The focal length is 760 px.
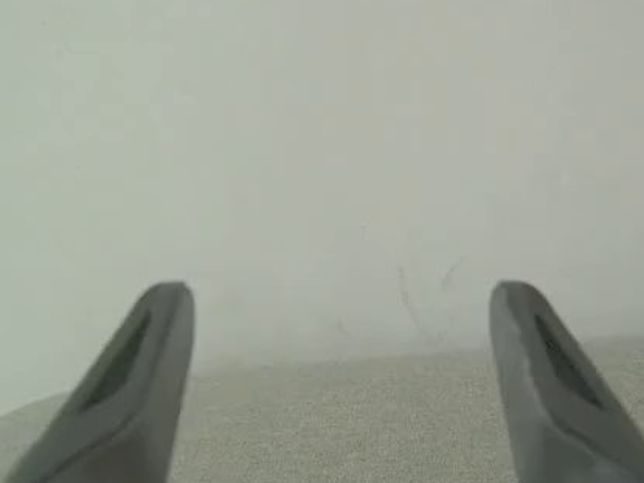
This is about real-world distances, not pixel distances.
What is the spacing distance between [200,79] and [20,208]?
7.05 inches

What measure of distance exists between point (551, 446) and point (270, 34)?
470mm

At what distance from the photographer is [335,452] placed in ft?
1.23

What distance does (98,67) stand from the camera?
1.775ft

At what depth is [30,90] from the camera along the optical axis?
1.817 feet

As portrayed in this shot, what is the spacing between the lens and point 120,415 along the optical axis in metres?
0.08

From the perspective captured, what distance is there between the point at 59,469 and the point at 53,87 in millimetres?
519

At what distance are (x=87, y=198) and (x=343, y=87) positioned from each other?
0.21 metres

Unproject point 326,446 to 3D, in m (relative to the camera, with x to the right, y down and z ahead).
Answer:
(0.003, 0.101, 0.382)

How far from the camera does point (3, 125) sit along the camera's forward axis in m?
0.57

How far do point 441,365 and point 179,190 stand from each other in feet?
0.83

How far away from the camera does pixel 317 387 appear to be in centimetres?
43.7

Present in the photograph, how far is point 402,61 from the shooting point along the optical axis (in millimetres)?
514

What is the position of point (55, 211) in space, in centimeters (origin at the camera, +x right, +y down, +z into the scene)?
(-20.3, -2.3, 59.3)

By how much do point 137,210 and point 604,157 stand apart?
1.133 feet

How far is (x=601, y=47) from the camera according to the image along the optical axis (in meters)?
0.49

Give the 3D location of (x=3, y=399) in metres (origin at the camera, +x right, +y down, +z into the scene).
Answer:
(-0.271, 0.135, 0.674)

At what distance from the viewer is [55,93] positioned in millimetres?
553
